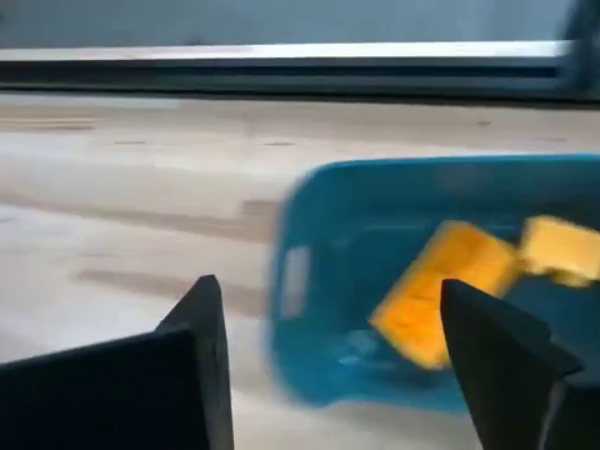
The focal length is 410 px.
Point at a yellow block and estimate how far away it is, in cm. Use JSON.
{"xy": [569, 250], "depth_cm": 17.3}
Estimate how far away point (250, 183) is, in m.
0.264
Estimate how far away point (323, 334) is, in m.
0.218
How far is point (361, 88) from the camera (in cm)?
24.9
